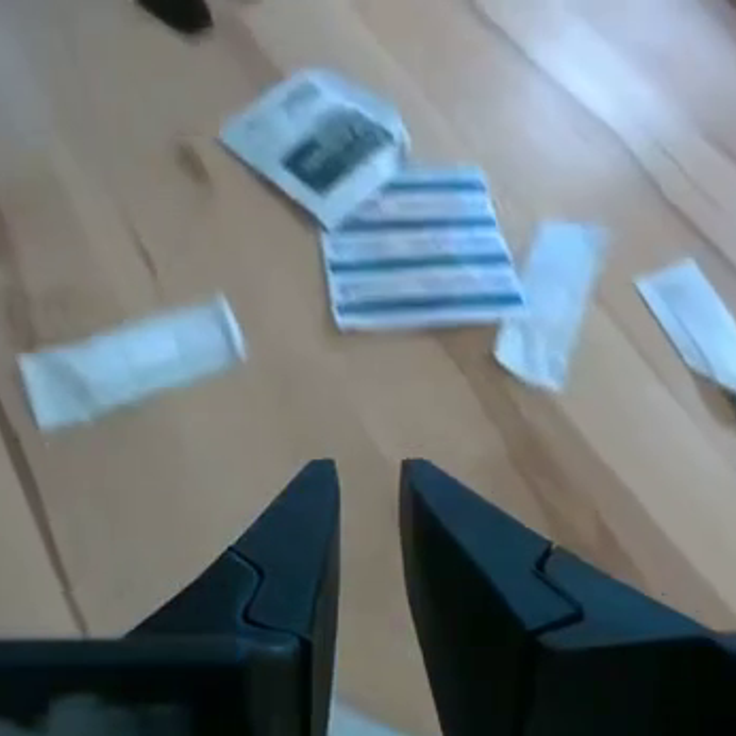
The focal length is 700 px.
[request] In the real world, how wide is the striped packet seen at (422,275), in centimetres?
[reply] 6.0 cm
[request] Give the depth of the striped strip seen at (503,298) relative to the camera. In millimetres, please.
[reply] 215 mm
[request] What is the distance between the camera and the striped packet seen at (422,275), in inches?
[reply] 8.5 in
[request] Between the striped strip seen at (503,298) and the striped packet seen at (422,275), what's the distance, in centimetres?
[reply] 2.6 cm
